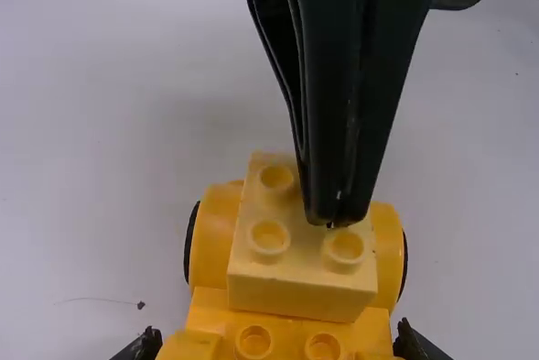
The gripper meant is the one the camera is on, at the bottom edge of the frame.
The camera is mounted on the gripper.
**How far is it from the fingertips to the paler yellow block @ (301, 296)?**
about 0.9 inches

